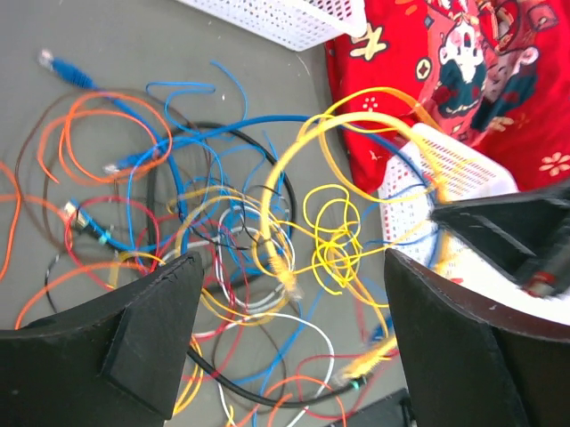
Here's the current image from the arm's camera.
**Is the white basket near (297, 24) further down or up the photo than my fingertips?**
Up.

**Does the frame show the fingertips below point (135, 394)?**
Nope.

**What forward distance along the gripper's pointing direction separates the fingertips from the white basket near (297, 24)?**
~400 mm.

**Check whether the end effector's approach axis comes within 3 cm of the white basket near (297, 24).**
Nope.

